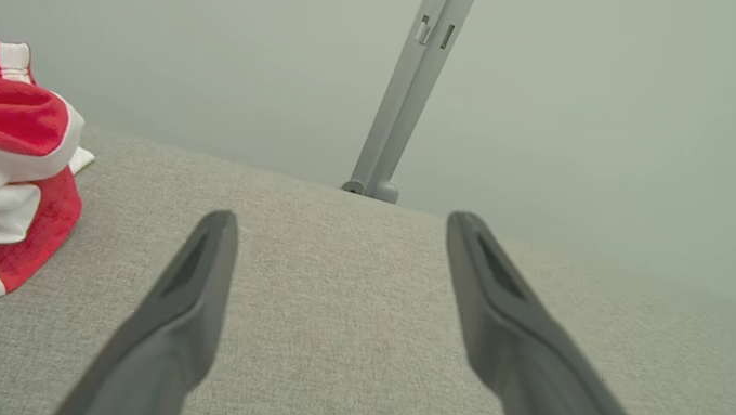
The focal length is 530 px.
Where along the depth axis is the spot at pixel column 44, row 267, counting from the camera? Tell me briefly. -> Looks like 27.3 centimetres.
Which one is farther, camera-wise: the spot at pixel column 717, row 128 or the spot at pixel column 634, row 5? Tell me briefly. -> The spot at pixel column 717, row 128, I'd say.
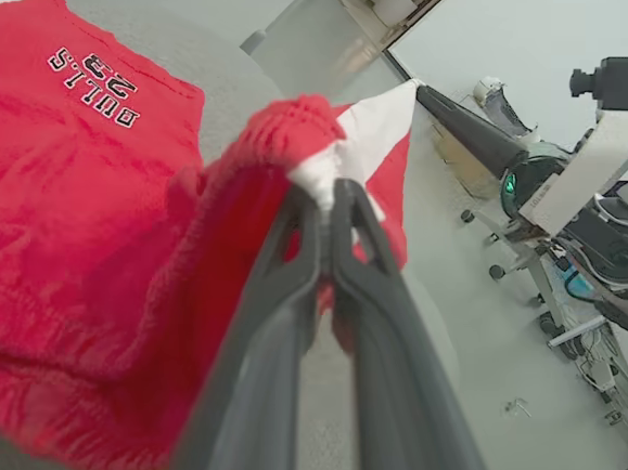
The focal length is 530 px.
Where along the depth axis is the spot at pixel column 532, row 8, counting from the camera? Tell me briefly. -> Looks like 353.9 centimetres.
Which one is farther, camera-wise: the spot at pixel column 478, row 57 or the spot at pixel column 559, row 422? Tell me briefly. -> The spot at pixel column 478, row 57, I'd say.
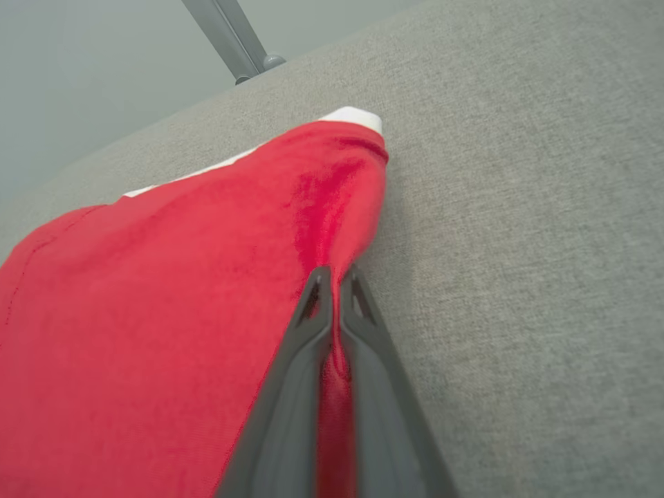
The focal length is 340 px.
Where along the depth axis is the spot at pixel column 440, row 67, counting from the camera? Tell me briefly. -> Looks like 19.9 centimetres.
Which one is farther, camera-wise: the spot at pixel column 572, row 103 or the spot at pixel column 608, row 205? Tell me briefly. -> The spot at pixel column 572, row 103, I'd say.
